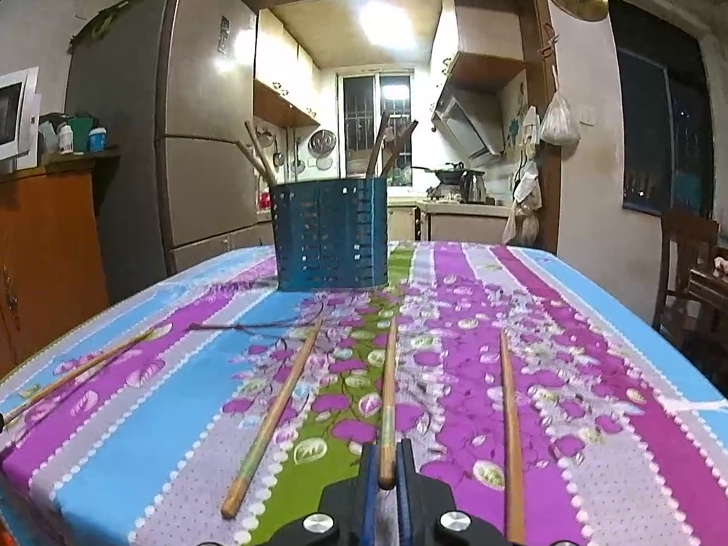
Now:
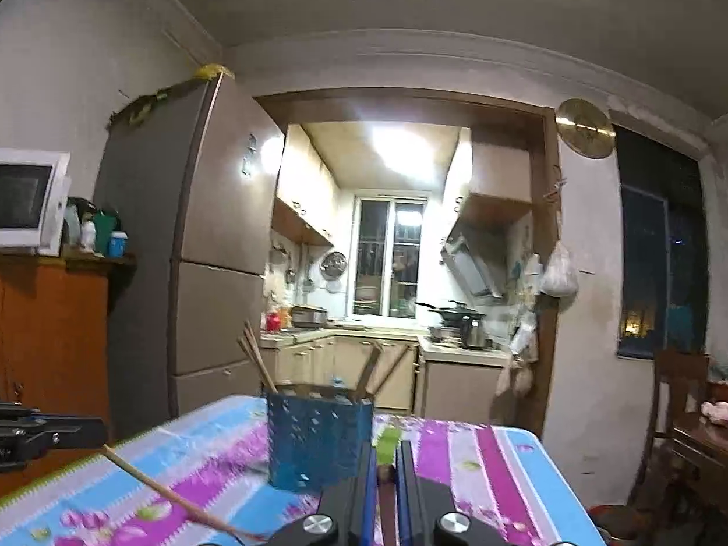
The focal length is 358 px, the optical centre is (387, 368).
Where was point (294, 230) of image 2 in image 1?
[278, 114]
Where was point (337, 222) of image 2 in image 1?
[321, 101]
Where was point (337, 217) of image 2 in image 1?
[320, 96]
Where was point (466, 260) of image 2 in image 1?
[460, 122]
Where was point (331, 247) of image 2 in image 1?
[318, 125]
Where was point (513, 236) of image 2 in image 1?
[507, 95]
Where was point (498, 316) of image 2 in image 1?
[498, 175]
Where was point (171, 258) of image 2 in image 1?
[155, 140]
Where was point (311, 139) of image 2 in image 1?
[284, 24]
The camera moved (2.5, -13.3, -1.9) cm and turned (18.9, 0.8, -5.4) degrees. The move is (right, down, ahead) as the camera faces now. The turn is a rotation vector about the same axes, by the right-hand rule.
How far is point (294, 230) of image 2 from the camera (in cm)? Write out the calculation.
In image 1: (278, 114)
Lens distortion: too large to triangulate
Estimated depth ≈ 290.9 cm
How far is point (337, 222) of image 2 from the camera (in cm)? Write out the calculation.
In image 1: (321, 101)
Lens distortion: too large to triangulate
Estimated depth ≈ 357.8 cm
